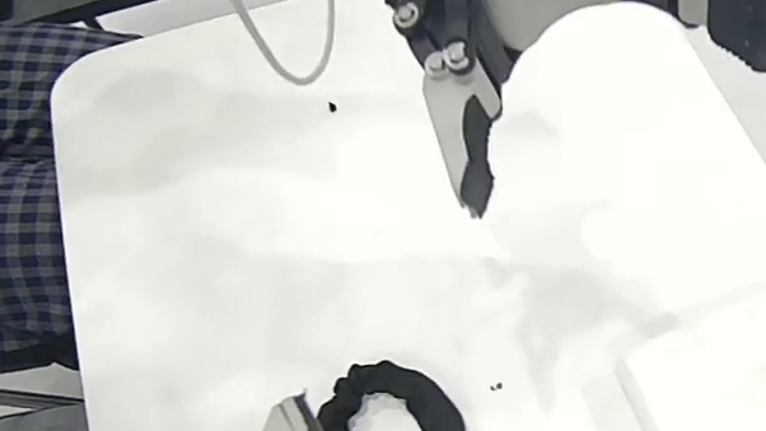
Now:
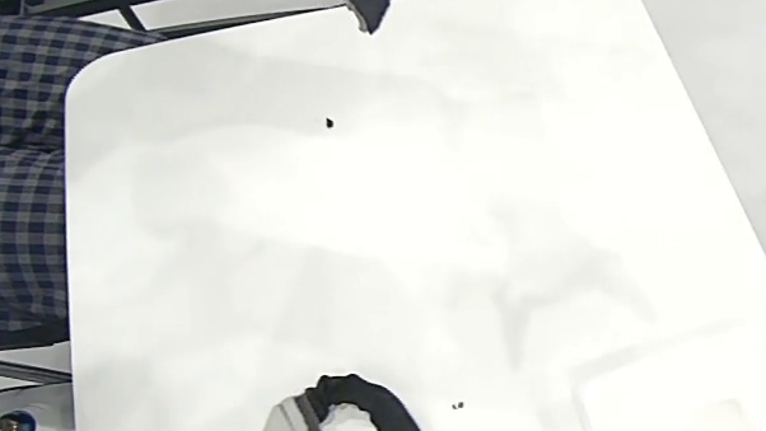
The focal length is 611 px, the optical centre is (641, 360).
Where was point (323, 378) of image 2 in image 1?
[354, 367]
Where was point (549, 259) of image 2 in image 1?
[576, 232]
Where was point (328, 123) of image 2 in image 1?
[331, 108]
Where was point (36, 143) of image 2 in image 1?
[19, 154]
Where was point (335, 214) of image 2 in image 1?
[348, 200]
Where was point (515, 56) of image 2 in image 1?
hidden
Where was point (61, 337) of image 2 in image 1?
[62, 353]
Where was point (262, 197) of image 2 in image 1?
[270, 187]
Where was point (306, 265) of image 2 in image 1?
[323, 253]
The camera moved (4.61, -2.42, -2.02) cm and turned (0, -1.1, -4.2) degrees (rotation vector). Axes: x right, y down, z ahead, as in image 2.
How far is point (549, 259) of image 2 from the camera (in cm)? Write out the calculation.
In image 1: (576, 232)
Lens distortion: small
With the camera's turn undone = (576, 232) rotated by (0, 1.1, 4.2) degrees = (597, 228)
Disparity in x = 597 - 549 = 48 px
Pixels from centre = 597 - 641 = -44 px
Depth = (focal length × move right - pixels from centre × move ahead) / disparity = (611 × 4.61 - (-44) × (-2.02)) / 48 = (2816.71 - 88.88) / 48 = 2727.83 / 48 = 56.8 cm
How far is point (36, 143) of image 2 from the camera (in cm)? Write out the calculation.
In image 1: (19, 154)
Lens distortion: too large to triangulate
Estimated depth ≈ 63.6 cm
